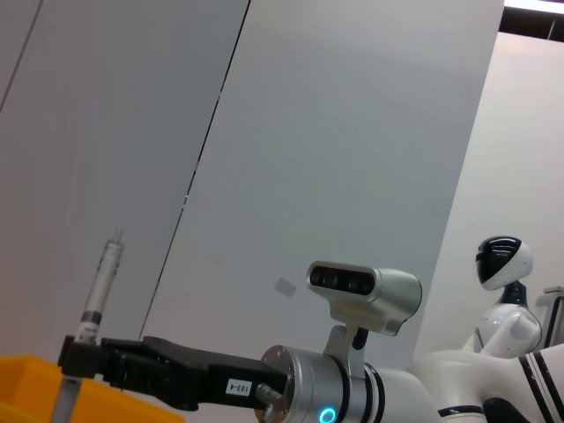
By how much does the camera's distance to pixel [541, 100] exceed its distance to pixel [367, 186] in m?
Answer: 1.92 m.
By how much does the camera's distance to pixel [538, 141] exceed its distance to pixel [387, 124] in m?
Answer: 1.87 m.
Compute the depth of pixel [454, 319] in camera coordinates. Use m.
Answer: 2.58 m.
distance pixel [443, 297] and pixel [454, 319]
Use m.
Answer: 0.11 m.
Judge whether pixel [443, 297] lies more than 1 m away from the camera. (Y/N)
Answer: Y.
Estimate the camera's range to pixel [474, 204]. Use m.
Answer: 2.68 m.
